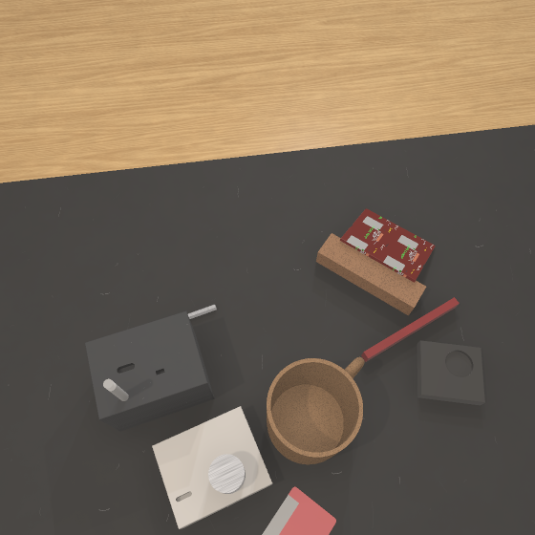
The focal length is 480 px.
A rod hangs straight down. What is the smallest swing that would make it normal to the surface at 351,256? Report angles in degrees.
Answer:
0
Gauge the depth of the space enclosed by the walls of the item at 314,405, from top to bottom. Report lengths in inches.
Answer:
3.6
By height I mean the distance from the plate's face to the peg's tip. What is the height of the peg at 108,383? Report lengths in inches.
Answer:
2.2
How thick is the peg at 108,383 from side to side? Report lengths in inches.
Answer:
0.3
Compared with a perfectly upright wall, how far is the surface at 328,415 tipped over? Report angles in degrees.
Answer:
90
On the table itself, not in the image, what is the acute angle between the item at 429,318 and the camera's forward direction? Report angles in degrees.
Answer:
59
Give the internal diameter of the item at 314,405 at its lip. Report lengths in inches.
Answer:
3.3
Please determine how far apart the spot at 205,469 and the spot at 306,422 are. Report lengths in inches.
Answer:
4.7
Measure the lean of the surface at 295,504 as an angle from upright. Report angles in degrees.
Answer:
90
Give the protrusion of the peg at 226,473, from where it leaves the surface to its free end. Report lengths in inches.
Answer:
1.1
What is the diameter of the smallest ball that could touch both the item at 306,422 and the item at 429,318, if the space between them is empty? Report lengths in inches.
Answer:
1.1
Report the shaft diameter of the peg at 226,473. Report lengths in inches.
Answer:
1.4
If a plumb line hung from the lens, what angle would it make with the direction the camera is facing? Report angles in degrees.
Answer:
27
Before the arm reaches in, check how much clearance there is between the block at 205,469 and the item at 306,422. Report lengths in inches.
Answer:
0.7
